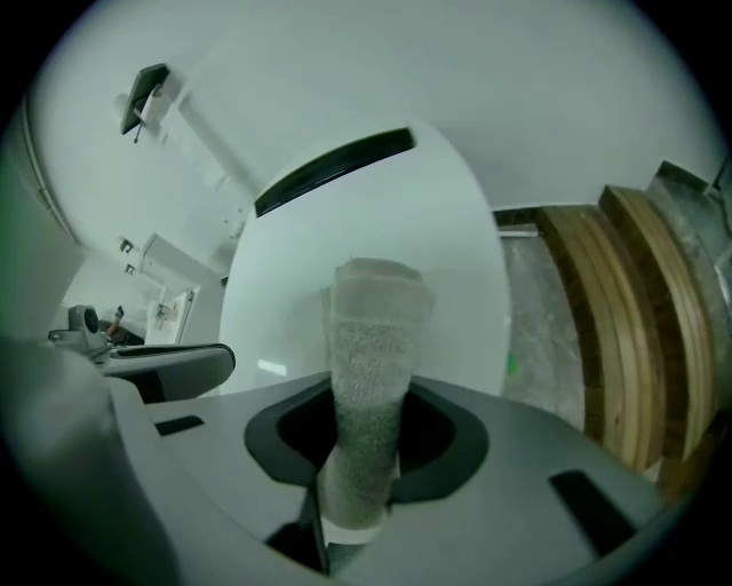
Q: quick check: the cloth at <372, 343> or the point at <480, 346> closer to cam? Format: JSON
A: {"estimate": "cloth at <372, 343>"}
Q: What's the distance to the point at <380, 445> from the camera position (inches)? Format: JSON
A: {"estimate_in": 2.9}
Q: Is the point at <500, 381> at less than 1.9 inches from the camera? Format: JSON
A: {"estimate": false}
